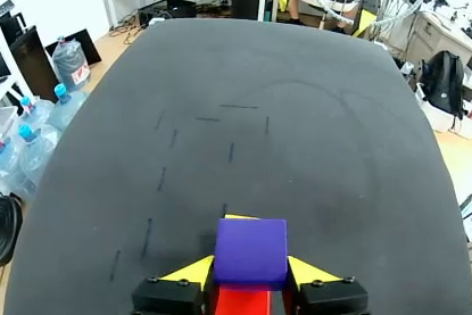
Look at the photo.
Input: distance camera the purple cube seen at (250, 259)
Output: about 3.8 in
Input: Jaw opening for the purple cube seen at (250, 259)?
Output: about 1.2 in
